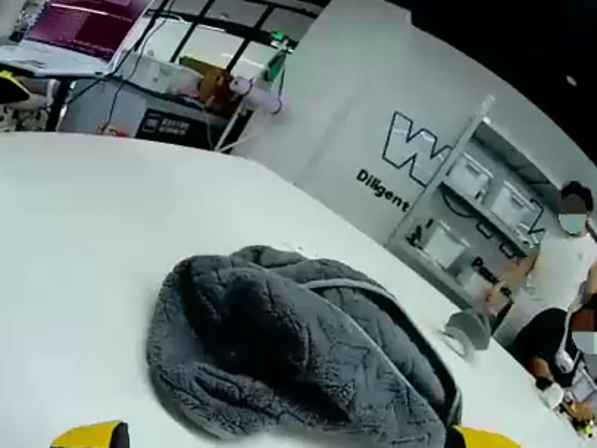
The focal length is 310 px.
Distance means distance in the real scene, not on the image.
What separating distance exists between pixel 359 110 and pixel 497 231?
1599mm

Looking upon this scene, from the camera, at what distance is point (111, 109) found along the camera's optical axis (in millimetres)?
1916

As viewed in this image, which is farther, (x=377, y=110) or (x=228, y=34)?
(x=228, y=34)

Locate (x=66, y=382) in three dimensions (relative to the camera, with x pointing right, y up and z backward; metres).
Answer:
(-0.138, -0.086, -0.128)

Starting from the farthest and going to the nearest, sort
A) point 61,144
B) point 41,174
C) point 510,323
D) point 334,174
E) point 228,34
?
point 228,34, point 334,174, point 510,323, point 61,144, point 41,174

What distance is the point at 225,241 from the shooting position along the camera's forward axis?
42.4 cm

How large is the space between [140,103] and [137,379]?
2.166m

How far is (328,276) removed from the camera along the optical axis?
25.9 cm

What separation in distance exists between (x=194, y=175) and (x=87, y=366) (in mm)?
525

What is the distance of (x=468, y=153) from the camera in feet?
7.680

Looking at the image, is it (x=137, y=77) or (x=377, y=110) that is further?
(x=377, y=110)

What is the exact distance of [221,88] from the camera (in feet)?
8.196

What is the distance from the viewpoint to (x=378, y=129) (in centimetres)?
261.9

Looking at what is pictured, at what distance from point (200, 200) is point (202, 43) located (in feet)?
13.105

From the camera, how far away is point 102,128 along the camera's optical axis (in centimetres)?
195.8

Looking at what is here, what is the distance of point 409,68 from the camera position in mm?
2455

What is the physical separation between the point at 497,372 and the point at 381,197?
215.8 cm

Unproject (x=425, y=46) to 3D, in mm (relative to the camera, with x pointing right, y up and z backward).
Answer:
(1160, 1712, -2382)

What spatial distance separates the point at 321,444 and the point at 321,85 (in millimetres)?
2817

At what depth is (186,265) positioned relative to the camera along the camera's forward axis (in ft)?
0.769

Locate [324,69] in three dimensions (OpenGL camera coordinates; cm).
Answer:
(23.7, 141.9, -257.8)

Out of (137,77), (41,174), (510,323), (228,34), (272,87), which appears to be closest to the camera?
(41,174)

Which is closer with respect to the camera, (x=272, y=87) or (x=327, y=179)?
(x=272, y=87)
